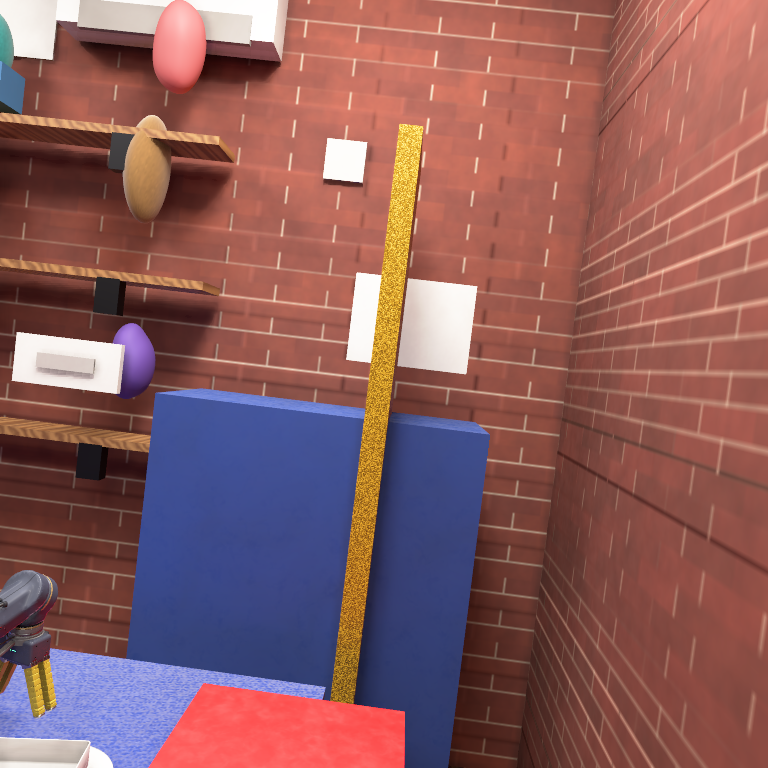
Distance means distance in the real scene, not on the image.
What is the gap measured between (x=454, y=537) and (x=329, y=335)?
1120 millimetres

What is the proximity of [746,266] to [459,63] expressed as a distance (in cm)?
190.9

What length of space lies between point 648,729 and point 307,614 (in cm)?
115.1

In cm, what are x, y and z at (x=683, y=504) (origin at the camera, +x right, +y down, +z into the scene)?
(73.6, 29.6, 154.4)

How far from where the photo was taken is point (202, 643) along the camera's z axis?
2264 millimetres

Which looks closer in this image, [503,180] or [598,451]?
[598,451]

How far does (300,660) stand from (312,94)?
2.38m

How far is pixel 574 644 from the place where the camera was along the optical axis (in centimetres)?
225.8

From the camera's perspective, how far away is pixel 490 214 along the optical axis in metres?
2.83

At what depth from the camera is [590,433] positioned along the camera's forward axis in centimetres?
237.5

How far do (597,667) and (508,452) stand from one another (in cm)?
104.2

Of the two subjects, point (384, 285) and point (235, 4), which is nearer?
point (384, 285)

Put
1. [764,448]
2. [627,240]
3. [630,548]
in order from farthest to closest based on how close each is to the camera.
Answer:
[627,240]
[630,548]
[764,448]

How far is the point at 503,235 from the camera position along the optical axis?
9.269 ft

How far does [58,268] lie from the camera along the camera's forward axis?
2.63 m

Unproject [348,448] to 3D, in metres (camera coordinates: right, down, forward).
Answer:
(-0.126, 0.228, 2.225)

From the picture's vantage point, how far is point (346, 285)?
9.382 ft

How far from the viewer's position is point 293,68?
9.331 ft

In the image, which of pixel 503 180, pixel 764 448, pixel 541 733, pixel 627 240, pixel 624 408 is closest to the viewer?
pixel 764 448

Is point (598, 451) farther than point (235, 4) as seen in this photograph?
No

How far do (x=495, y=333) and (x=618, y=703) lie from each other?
1555mm

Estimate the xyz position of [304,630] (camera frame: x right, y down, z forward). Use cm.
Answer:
(-28.5, 88.2, 224.8)

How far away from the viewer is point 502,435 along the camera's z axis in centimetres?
284.9
